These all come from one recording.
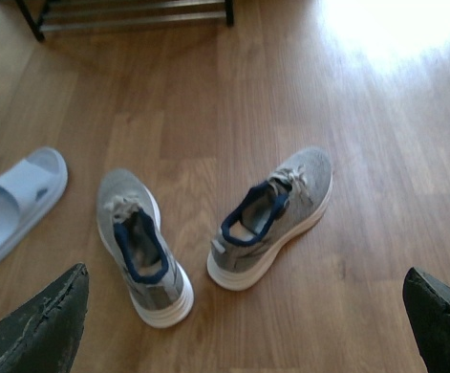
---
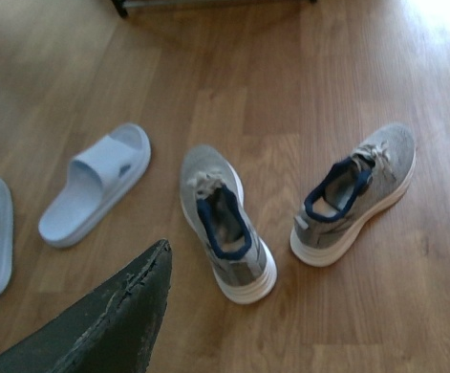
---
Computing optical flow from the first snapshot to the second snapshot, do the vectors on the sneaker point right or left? right
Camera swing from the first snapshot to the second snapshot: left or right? left
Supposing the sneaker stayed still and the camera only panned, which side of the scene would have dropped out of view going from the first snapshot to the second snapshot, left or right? right
